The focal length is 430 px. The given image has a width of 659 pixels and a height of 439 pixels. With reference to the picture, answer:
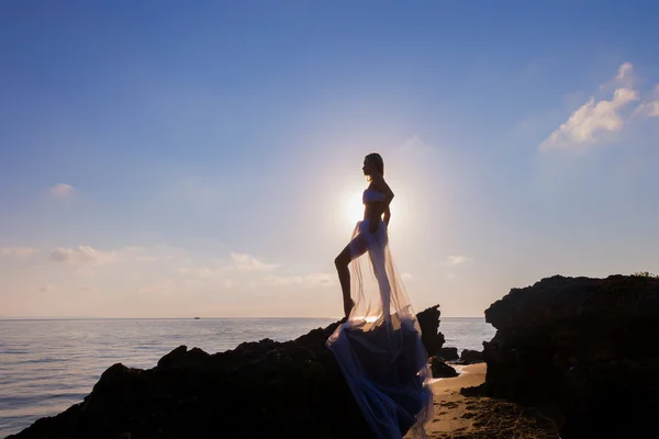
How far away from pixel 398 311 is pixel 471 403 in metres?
6.41

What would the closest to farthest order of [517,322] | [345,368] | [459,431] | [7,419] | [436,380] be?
[345,368] → [459,431] → [517,322] → [7,419] → [436,380]

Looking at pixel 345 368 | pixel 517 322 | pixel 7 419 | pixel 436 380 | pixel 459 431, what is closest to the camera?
pixel 345 368

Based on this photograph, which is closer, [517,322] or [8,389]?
[517,322]

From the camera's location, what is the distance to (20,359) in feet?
115

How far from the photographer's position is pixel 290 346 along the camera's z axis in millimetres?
6434

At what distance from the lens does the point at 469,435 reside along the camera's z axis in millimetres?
8633

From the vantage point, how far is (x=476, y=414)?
1039 centimetres

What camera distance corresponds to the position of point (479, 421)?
31.7 ft

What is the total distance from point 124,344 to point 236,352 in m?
54.8

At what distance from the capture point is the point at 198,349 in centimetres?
621

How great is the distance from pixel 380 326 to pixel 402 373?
0.80m

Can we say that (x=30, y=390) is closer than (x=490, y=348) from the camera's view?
No

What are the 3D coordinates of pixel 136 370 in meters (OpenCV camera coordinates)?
(-2.52, 1.98, 5.56)

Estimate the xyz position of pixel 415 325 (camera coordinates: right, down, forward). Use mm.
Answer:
(1451, 1784, 7156)

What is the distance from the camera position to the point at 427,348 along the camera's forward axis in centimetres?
843

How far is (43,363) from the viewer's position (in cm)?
3173

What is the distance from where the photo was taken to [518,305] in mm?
11750

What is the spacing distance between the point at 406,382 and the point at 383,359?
1.89 feet

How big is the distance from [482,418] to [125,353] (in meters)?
38.7

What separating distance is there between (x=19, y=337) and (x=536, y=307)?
81.7 metres

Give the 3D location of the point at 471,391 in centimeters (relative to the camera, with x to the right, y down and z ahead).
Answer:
(468, 565, 1398)

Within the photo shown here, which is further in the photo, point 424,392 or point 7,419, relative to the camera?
point 7,419
